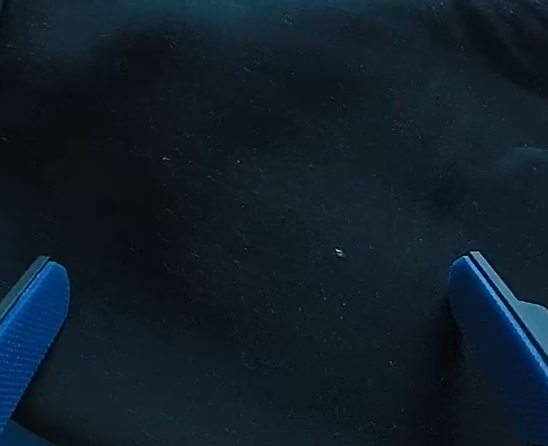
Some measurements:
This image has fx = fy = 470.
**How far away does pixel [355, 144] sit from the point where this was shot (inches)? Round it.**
5 inches

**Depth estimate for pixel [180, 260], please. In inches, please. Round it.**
4 inches

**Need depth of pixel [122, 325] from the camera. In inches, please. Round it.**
4 inches

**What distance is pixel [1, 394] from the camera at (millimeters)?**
75 millimeters

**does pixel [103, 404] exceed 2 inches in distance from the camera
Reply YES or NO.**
YES

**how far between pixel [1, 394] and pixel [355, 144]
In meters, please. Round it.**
0.11 meters

